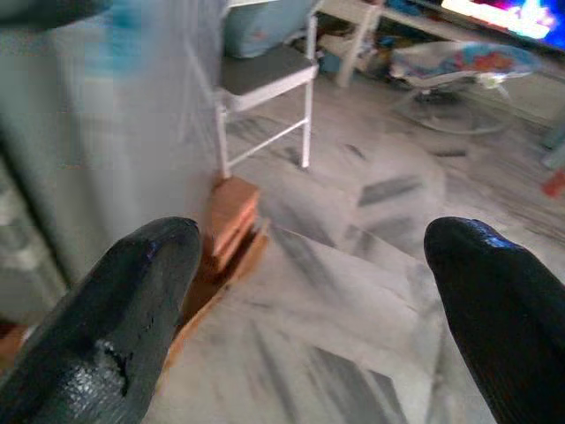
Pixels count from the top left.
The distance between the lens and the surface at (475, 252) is 79 millimetres.
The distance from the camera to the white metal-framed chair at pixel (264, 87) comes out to 906 millimetres.
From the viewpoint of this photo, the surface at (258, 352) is 848 millimetres away.
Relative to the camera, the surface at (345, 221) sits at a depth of 1189 millimetres.
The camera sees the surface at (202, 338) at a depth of 850 millimetres.
